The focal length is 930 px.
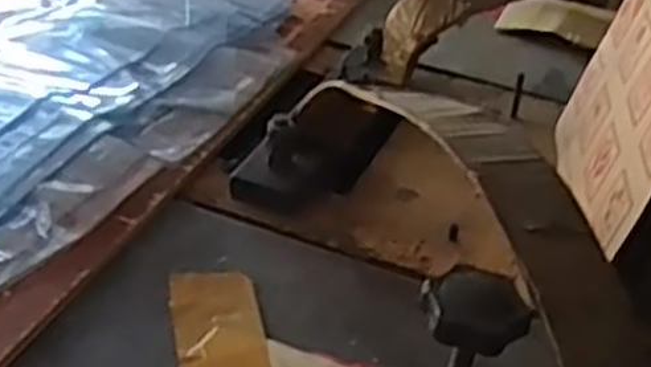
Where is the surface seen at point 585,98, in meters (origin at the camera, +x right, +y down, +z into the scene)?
(0.200, -0.065, 0.707)

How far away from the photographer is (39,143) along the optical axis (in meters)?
0.618

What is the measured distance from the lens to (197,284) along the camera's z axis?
56.1 centimetres

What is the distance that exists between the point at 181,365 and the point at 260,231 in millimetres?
134

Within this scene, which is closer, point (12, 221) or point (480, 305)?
point (480, 305)

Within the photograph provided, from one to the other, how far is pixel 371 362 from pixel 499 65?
1.386 feet

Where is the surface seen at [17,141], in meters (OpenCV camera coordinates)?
(-0.204, -0.028, 0.616)

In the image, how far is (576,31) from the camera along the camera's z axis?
2.967 feet

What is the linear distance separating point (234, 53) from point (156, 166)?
0.175m

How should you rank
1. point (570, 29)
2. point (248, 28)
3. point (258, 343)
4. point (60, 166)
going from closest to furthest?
point (258, 343)
point (60, 166)
point (248, 28)
point (570, 29)

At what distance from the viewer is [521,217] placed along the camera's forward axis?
16.93 inches

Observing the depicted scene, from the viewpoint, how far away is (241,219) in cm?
62.5

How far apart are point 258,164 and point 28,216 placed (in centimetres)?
16.0

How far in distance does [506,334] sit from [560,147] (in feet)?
1.450

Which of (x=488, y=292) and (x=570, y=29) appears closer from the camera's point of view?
(x=488, y=292)

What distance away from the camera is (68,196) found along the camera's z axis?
59.4 cm

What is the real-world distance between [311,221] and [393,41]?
0.189 metres

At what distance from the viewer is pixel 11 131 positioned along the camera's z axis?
0.624m

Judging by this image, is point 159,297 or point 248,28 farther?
point 248,28

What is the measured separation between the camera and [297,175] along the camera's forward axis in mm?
660

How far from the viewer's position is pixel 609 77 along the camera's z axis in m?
0.659

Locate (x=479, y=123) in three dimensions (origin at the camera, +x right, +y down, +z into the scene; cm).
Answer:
(8.3, -3.2, 49.5)

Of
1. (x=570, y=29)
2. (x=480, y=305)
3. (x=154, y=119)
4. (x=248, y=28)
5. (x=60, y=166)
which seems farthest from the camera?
(x=570, y=29)
